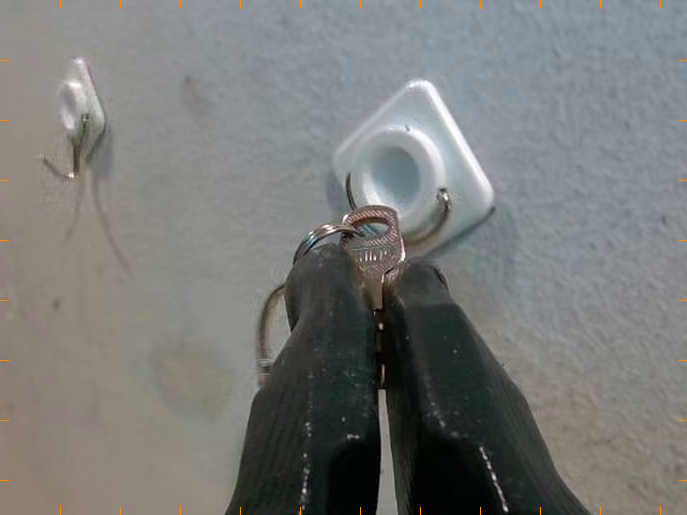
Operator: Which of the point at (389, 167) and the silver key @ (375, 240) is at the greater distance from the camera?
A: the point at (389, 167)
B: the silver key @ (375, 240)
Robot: A: the point at (389, 167)
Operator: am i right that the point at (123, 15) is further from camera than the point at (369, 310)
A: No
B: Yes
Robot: B: Yes
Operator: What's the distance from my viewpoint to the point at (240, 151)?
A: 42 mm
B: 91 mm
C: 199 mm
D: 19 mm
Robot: C: 199 mm
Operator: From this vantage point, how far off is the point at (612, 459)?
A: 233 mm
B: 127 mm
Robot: B: 127 mm
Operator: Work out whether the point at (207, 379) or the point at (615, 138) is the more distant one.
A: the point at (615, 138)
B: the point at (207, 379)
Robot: B: the point at (207, 379)
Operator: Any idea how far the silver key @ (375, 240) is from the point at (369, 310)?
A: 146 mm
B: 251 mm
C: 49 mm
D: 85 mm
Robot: C: 49 mm
